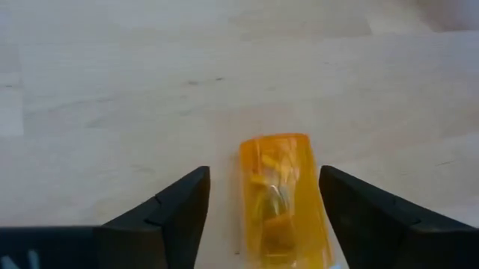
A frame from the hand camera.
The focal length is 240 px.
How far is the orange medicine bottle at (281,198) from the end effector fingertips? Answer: 13 millimetres
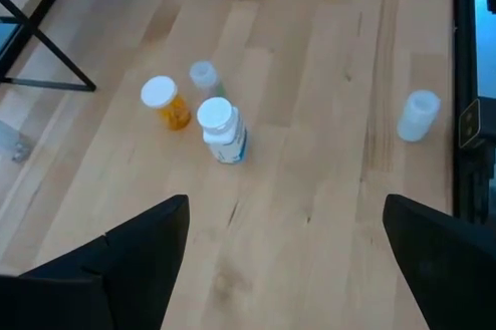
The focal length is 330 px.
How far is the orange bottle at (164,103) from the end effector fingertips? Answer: 325 millimetres
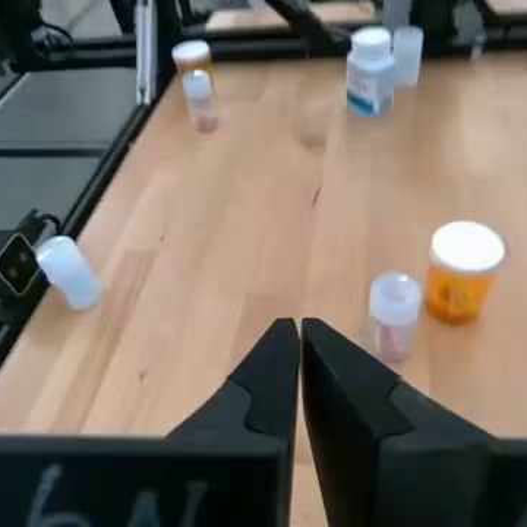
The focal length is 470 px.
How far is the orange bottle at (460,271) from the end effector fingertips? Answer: 230 millimetres
